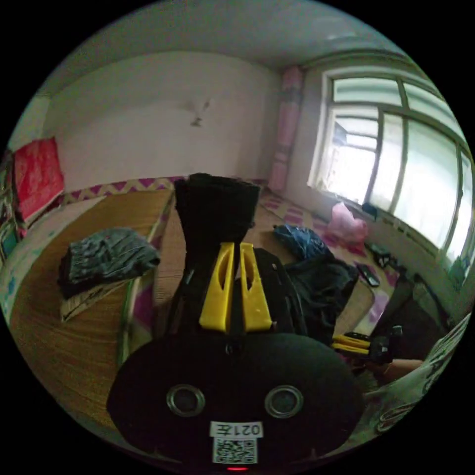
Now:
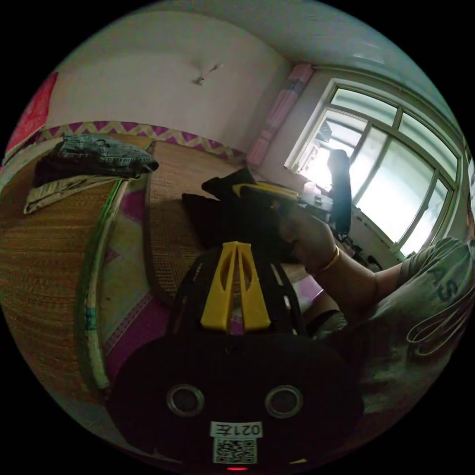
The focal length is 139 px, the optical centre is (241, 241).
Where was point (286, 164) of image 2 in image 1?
[309, 183]
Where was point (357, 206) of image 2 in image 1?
[395, 214]
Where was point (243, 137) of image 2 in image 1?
[259, 165]
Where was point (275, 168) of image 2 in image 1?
[299, 191]
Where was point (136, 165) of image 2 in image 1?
[139, 266]
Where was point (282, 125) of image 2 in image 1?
[294, 141]
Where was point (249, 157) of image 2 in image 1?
[271, 184]
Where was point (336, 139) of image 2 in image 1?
[354, 138]
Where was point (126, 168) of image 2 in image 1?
[132, 271]
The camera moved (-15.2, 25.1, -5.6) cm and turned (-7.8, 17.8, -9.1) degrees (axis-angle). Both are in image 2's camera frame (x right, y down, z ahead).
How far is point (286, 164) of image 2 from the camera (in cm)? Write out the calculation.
In image 1: (309, 183)
Lens distortion: too large to triangulate
Estimated depth ~ 192.5 cm
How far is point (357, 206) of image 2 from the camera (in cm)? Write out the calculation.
In image 1: (395, 214)
Lens distortion: too large to triangulate
Estimated depth ~ 140.8 cm
